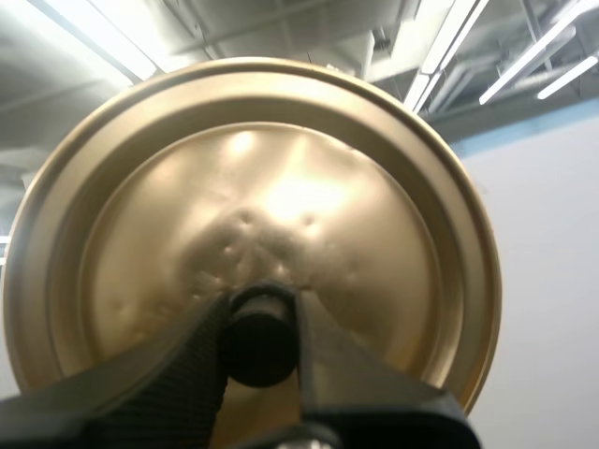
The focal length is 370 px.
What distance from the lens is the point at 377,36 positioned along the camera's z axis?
2305 mm

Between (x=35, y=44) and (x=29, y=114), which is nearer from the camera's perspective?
(x=35, y=44)

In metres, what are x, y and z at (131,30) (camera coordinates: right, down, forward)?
(-0.810, -0.898, 1.674)

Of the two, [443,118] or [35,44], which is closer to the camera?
[35,44]

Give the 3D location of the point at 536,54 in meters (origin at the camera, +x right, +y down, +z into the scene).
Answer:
(1.910, -1.399, 2.982)

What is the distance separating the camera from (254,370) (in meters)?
0.112

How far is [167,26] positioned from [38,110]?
0.996 m

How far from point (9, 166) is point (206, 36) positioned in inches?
73.62

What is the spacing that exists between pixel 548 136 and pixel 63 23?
1.730m

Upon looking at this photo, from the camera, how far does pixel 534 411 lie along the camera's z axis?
0.404 metres

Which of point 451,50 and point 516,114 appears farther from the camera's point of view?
point 516,114

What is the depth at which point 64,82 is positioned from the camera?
189.3 centimetres

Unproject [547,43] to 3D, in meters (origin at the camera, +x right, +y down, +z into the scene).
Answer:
(1.784, -1.334, 2.668)

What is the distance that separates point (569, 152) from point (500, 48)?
3.398 metres

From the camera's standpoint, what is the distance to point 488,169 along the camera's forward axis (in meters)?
0.401

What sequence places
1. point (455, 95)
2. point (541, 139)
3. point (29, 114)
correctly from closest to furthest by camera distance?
point (541, 139) < point (29, 114) < point (455, 95)

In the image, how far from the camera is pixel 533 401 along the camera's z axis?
0.404 m

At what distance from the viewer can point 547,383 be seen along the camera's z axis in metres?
0.403

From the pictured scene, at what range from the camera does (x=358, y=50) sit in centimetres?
227.7

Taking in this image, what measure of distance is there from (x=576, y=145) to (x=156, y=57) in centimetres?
201.4

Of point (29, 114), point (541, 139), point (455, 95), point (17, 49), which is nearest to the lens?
point (541, 139)

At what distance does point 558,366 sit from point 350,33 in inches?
79.12

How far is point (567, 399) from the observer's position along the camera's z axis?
402 mm
